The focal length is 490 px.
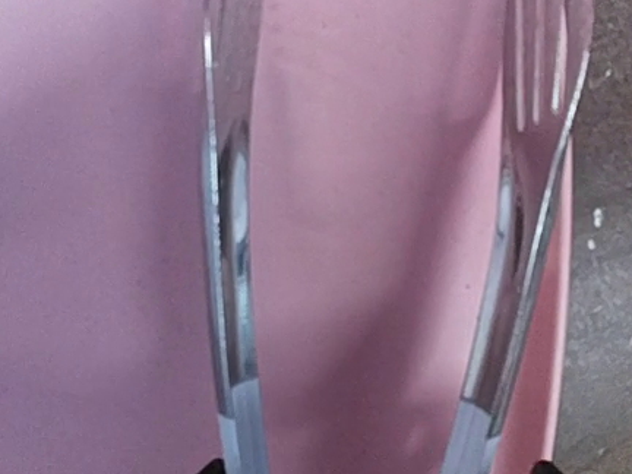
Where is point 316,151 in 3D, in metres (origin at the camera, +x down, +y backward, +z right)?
(-0.019, -0.108, 0.000)

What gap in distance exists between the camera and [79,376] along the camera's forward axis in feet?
0.37

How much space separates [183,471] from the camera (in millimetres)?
113

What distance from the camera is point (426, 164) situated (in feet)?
0.35

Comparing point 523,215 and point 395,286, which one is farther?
point 395,286

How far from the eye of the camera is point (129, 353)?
112 mm

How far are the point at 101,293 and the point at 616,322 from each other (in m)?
0.13

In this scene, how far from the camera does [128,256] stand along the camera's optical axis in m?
0.11

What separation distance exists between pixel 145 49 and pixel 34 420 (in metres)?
0.10

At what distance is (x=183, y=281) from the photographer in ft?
0.36

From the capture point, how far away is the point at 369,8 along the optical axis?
0.347 feet

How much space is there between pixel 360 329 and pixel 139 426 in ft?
0.20

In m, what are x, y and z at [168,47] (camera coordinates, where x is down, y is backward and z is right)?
(-0.044, -0.108, -0.036)

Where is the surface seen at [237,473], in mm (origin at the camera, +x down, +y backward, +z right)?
(41, -78, -14)

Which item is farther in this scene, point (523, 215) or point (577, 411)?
point (577, 411)

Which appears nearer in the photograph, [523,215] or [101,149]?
[523,215]

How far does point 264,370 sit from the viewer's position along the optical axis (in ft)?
0.36

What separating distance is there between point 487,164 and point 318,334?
0.06 m

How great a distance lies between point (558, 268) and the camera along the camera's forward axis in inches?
3.80

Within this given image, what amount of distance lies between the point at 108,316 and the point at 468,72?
103mm

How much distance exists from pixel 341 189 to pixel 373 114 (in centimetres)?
1.8
